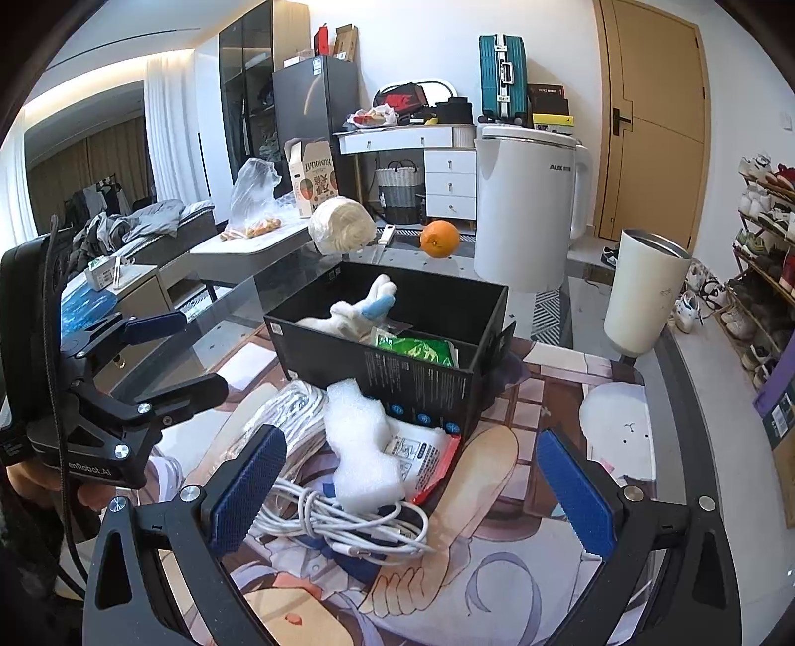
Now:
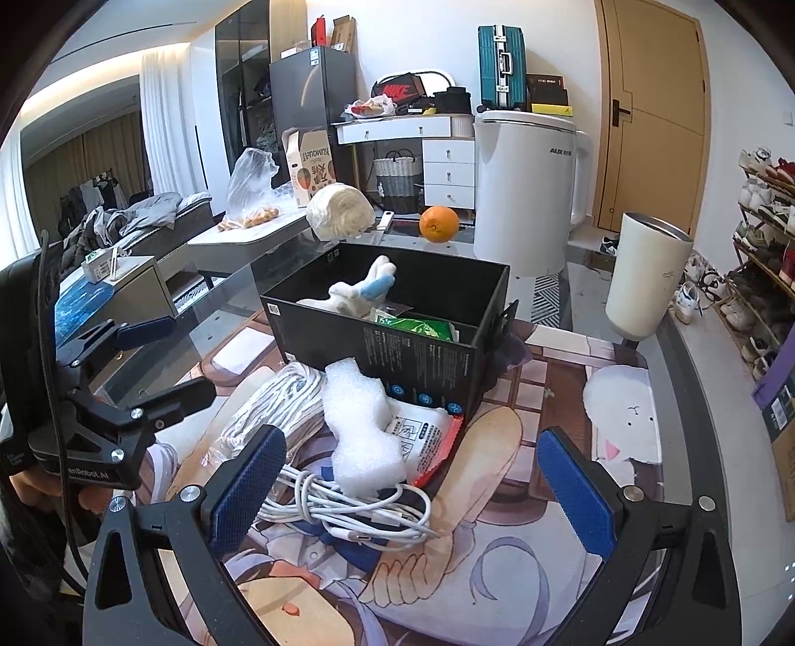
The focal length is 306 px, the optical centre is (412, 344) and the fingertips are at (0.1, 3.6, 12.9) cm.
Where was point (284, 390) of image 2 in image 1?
[287, 408]
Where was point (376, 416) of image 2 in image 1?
[376, 438]
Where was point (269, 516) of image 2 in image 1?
[272, 530]
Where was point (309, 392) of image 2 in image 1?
[311, 411]
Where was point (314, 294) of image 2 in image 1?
[316, 313]
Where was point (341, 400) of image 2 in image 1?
[342, 422]
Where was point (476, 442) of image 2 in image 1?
[473, 460]
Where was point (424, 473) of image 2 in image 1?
[422, 491]
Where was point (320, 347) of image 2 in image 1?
[322, 367]
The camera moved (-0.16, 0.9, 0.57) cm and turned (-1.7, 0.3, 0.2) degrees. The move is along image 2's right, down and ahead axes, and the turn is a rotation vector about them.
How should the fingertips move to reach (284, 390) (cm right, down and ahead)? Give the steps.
In image 1: (287, 408)
Lens distortion: small
With the camera's turn undone = (287, 408) rotated by (1.7, -0.3, -0.2) degrees = (286, 399)
Parallax in y = 399 - 390 = 9 px, too small to triangulate
Depth by eye ≈ 21.7 cm
Right of the camera ≈ -9.8 cm
Down from the camera ≈ 3.5 cm
Offset = (right, down, depth) - fingertips = (-9.8, 3.5, 21.7) - (0.1, 3.6, 12.9) = (-9.9, -0.1, 8.8) cm
Would the fingertips close on that exact spot? no
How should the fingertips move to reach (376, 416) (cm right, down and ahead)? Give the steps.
In image 1: (376, 438)
Lens distortion: too large to triangulate
Depth by eye ≈ 16.9 cm
Right of the camera = (x - centre x) * depth / focal length = (376 - 412) * 16.9 / 306 = -2.0 cm
Down from the camera = (y - centre y) * depth / focal length = (416 - 344) * 16.9 / 306 = 4.0 cm
Offset = (right, down, depth) - fingertips = (-2.0, 4.0, 16.9) - (0.1, 3.6, 12.9) = (-2.1, 0.4, 4.0) cm
Would the fingertips close on that exact spot? no
